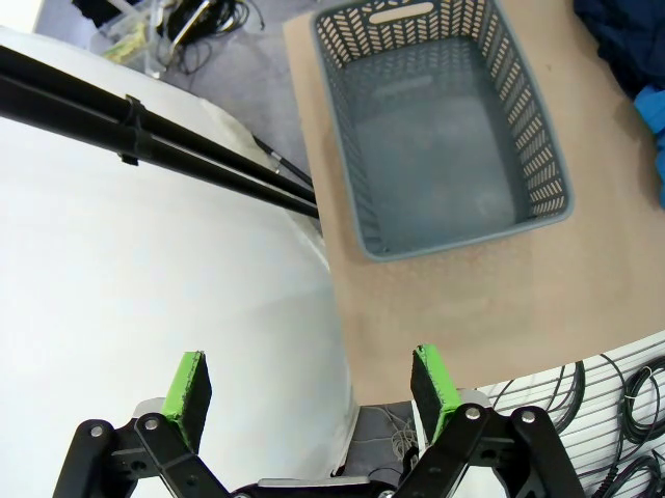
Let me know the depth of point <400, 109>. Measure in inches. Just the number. 18.8
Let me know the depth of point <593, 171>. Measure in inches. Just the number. 16.5
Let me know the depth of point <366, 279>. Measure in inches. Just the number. 19.4
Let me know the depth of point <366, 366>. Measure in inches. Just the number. 19.3
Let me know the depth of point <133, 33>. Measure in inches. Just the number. 65.1
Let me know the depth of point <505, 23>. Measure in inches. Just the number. 13.0
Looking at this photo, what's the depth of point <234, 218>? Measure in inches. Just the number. 40.0
